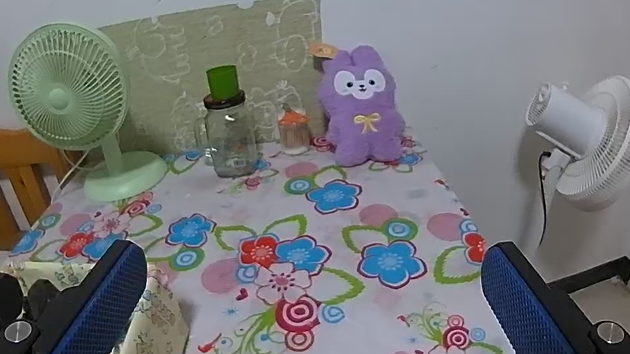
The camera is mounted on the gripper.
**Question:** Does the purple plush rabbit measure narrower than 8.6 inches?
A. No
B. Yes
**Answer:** B

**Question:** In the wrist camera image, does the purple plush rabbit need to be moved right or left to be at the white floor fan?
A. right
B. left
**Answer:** A

